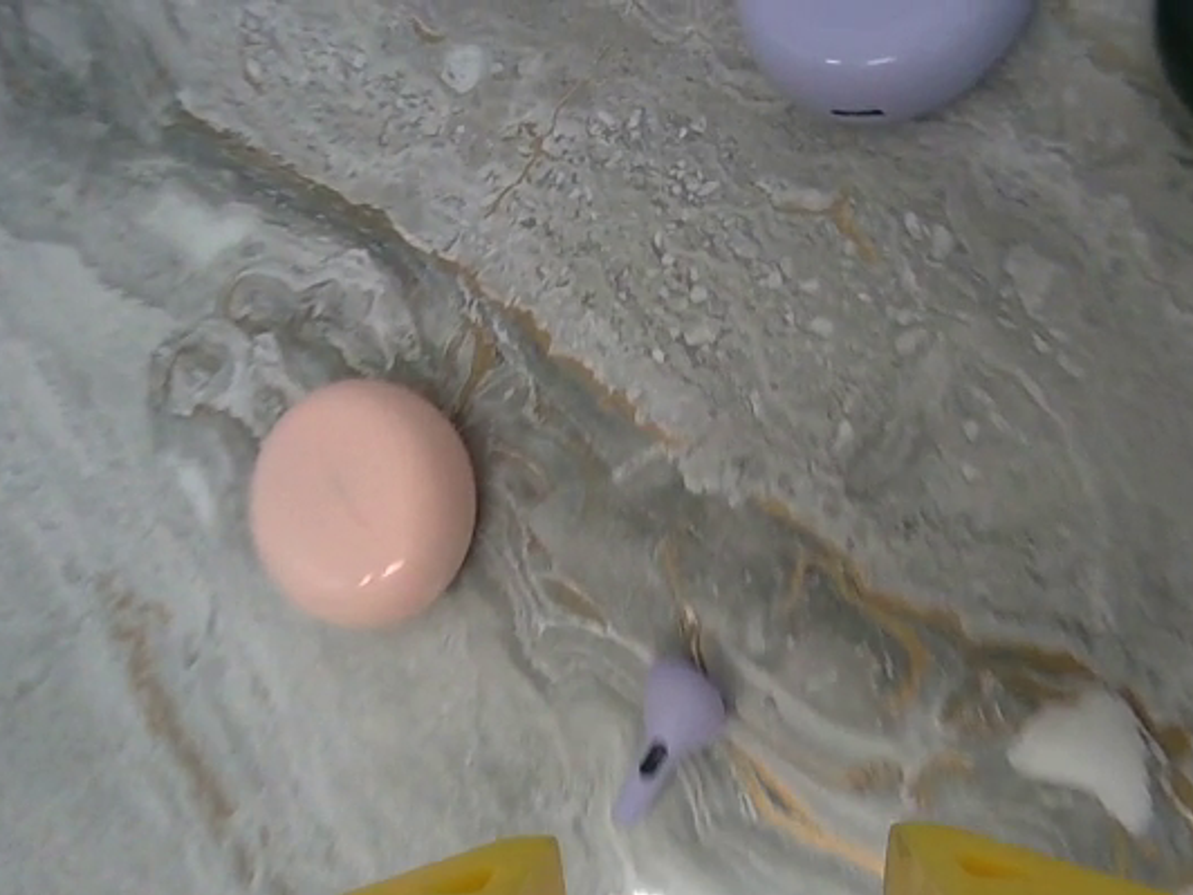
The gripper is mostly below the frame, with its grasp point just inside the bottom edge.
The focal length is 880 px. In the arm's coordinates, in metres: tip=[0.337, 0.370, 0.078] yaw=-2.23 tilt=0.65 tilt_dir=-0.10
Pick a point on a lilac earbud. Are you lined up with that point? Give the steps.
Lilac earbud: pixel (682, 716)
Going straight down, the gripper lands at: (853, 778)
Offset right in the image ≈ -0.026 m
Offset up in the image ≈ 0.011 m
Image right, in the arm's axes = (cos(yaw), sin(yaw)) = (cos(-2.23), sin(-2.23)) = (-0.612, -0.790)
Image up, in the arm's axes = (-sin(yaw), cos(yaw)) = (0.790, -0.612)
Move = offset right × image right + offset up × image up = -0.026 × (-0.612, -0.790) + 0.011 × (0.790, -0.612) = (0.025, 0.014) m
New position = tip + move = (0.337, 0.370) + (0.025, 0.014) = (0.362, 0.384) m
Distance to move = √(0.025² + 0.014²) = 0.029 m
Lined up (within 0.02 m)? 0.029 ≥ 0.02, so no
